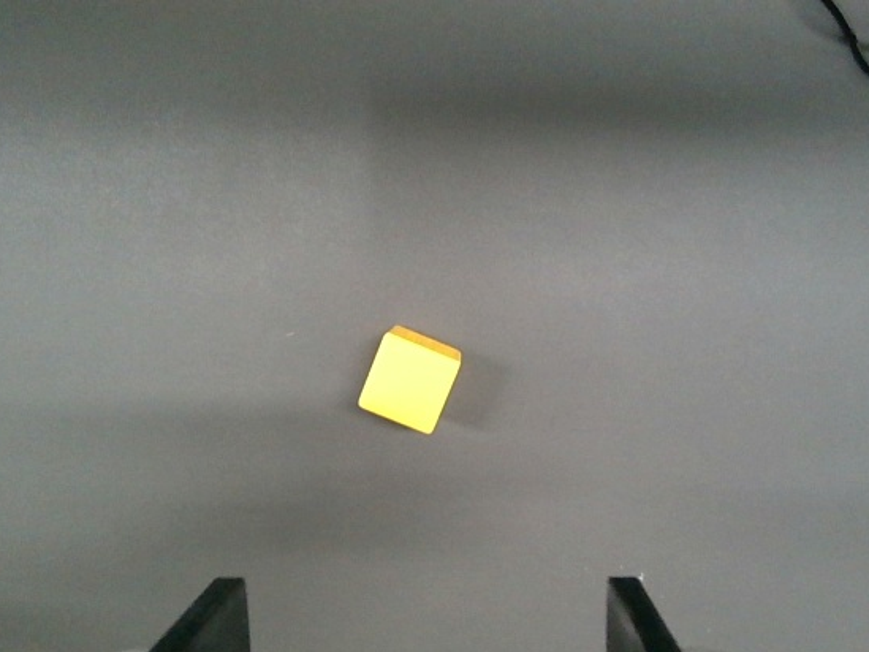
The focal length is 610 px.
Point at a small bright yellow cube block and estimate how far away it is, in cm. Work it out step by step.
Location: (407, 388)
Endpoints: (394, 420), (427, 337)
Size in the image = sqrt((427 - 394)**2 + (420 - 337)**2) = 89 px
Actual size ~ 5.6 cm
Depth = focal length * actual size / size in the image = 610 * 5.6 / 89 = 38.4 cm
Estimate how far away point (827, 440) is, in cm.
43.2
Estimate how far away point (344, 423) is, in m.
0.43
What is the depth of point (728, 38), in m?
0.39
